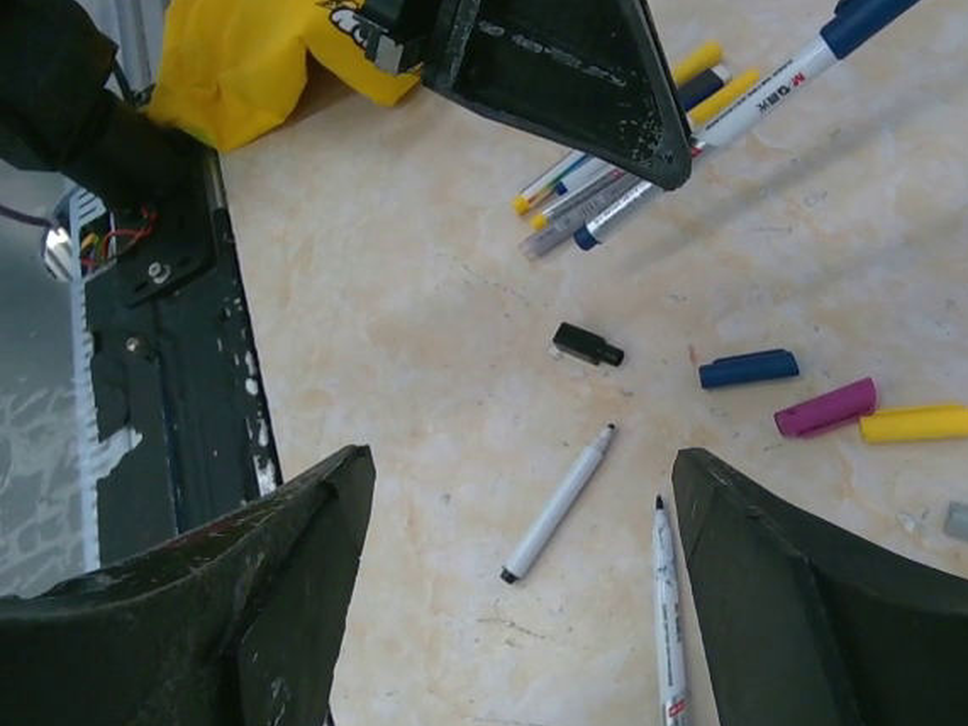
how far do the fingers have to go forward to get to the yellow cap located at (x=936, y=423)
approx. 7.0 cm
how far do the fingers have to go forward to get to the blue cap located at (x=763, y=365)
approx. 10.7 cm
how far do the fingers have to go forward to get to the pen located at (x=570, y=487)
approx. 7.2 cm
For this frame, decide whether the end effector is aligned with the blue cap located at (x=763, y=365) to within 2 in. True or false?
false
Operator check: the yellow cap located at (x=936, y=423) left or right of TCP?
right
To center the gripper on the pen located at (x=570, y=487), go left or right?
right
